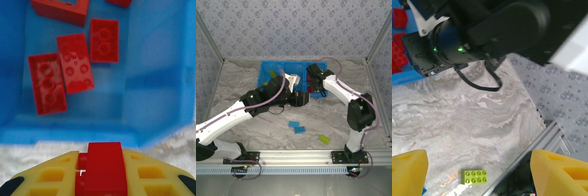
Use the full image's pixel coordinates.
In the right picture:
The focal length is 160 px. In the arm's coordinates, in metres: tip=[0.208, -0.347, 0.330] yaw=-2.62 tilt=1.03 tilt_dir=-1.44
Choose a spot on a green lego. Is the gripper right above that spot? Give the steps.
Green lego: at (475, 176)
Going straight down, the gripper lands at: (399, 172)
Gap right in the picture ≈ 0.172 m
Gap up in the picture ≈ -0.006 m
Picture right, in the arm's axes = (cos(yaw), sin(yaw)) = (cos(-2.62), sin(-2.62)) = (-0.867, -0.498)
Picture up, in the arm's axes = (-sin(yaw), cos(yaw)) = (0.498, -0.867)
Move = gap right * picture right + gap up * picture up = 0.172 * (-0.867, -0.498) + (-0.006) * (0.498, -0.867) = (-0.152, -0.080) m
Target = tip + move = (0.208, -0.347) + (-0.152, -0.080) = (0.056, -0.427) m
Length of the move = sqrt((-0.152)^2 + (-0.080)^2) = 0.172 m
Lined up (within 0.02 m)? 0.172 >= 0.02, so no
